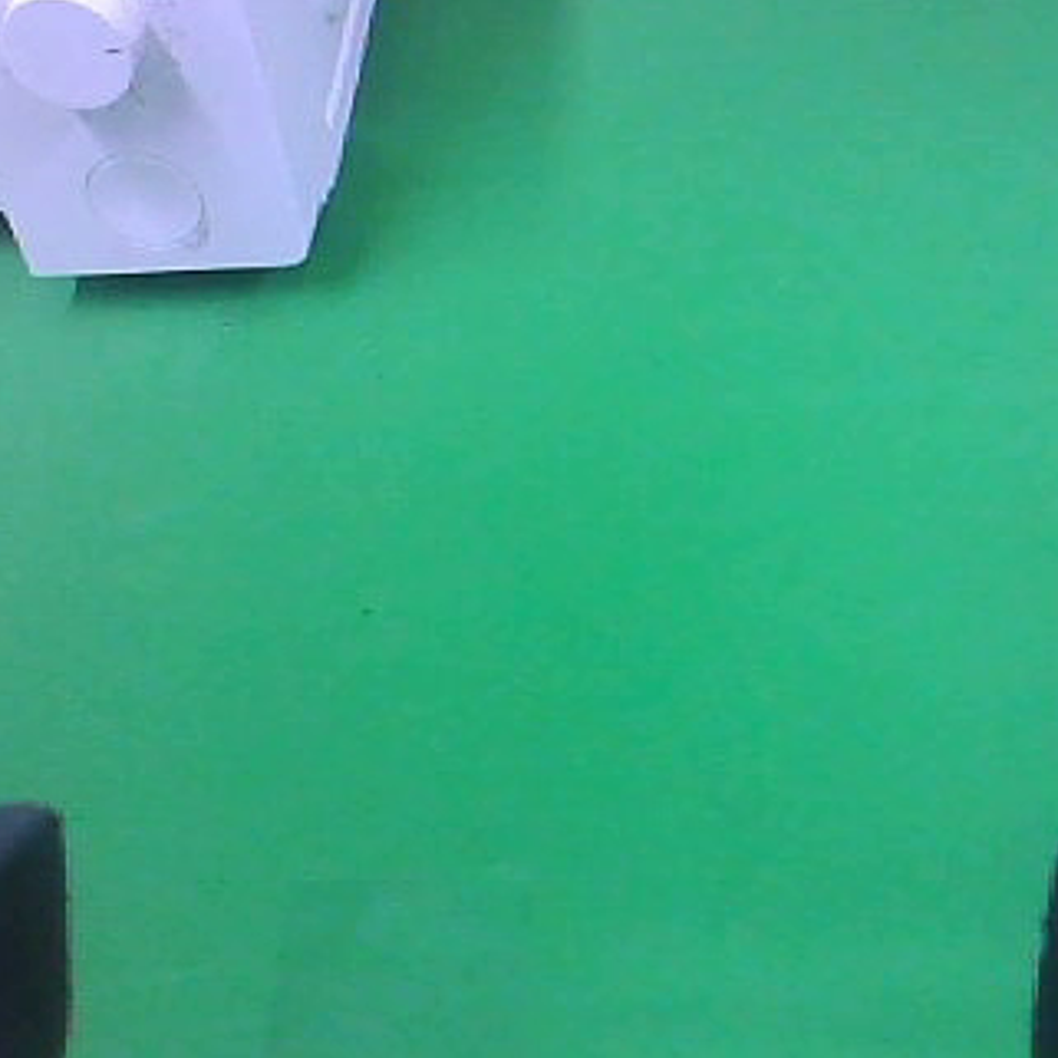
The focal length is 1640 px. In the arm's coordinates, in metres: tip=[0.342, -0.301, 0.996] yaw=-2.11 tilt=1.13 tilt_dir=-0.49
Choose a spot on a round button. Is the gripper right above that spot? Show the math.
Round button: at (74, 34)
Where the gripper would land: below the image
Error right in the image ~ -0.137 m
Error up in the image ~ 0.336 m
Image right, in the arm's axes = (cos(yaw), sin(yaw)) = (cos(-2.11), sin(-2.11)) = (-0.513, -0.858)
Image up, in the arm's axes = (-sin(yaw), cos(yaw)) = (0.858, -0.513)
Move = error right * image right + error up * image up = -0.137 * (-0.513, -0.858) + 0.336 * (0.858, -0.513) = (0.359, -0.055) m
Target = tip + move = (0.342, -0.301) + (0.359, -0.055) = (0.701, -0.356) m
Distance to move = sqrt(0.359**2 + (-0.055)**2) = 0.363 m
Lined up (within 0.02 m)? 0.363 >= 0.02, so no
